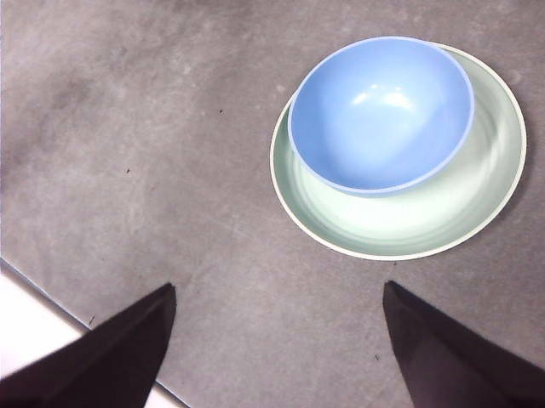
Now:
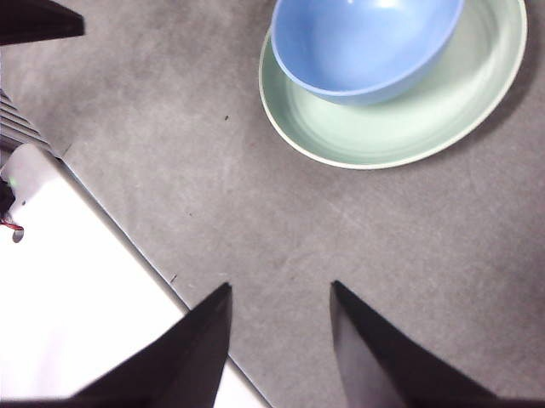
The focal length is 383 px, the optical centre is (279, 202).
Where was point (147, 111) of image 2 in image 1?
[56, 178]
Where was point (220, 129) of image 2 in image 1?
[123, 181]
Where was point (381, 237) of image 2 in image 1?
[264, 240]
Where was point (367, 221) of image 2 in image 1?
[252, 230]
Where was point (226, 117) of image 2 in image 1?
[128, 170]
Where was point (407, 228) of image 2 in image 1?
[282, 228]
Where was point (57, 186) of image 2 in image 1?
out of view
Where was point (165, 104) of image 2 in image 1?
[72, 169]
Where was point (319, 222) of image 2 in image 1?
[215, 239]
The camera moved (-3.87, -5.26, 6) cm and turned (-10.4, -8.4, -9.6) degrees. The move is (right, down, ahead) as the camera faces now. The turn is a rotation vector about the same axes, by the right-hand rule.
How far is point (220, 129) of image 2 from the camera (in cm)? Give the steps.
Match in image 1: (123, 181)
Lens distortion: small
Corrected for the turn = (123, 181) rotated by (10.4, 8.4, 9.6) degrees = (193, 92)
Shift in y = 92 - 129 = -37 px
Pixels from centre = 92 - 202 = -110 px
Depth = (focal length * move down - pixels from centre * move ahead) / shift = (383 * (-5.26) - (-110) * 6) / (-37) = (-2014.58 - (-660)) / (-37) = -1354.58 / (-37) = 36.6 cm
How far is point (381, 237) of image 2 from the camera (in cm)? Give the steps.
Match in image 1: (264, 240)
Lens distortion: small
Corrected for the turn = (264, 240) rotated by (10.4, 8.4, 9.6) degrees = (320, 172)
Shift in y = 172 - 237 = -65 px
Pixels from centre = 172 - 202 = -30 px
Depth = (focal length * move down - pixels from centre * move ahead) / shift = (383 * (-5.26) - (-30) * 6) / (-65) = (-2014.58 - (-180)) / (-65) = -1834.58 / (-65) = 28.2 cm
